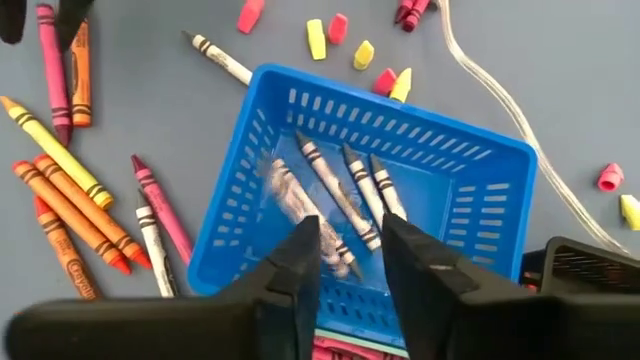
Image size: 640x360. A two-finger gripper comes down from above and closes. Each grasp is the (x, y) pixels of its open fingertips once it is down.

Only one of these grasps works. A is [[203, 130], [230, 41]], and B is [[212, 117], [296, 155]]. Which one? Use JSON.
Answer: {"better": "B", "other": "misses"}

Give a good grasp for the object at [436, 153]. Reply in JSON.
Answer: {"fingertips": [[338, 163], [357, 74]]}

